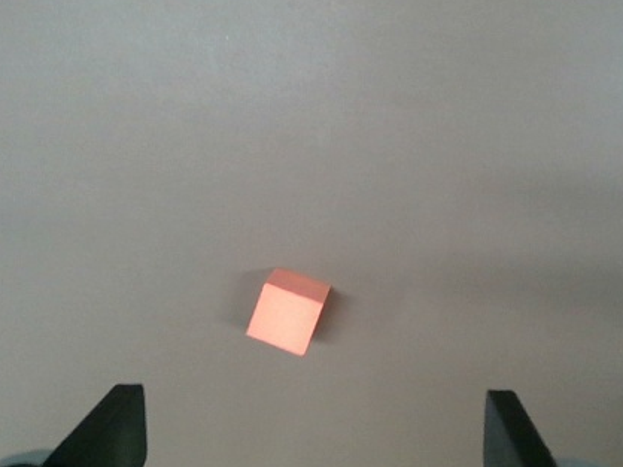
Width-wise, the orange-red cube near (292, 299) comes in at 6.1 cm.
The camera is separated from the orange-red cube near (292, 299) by 57.6 cm.
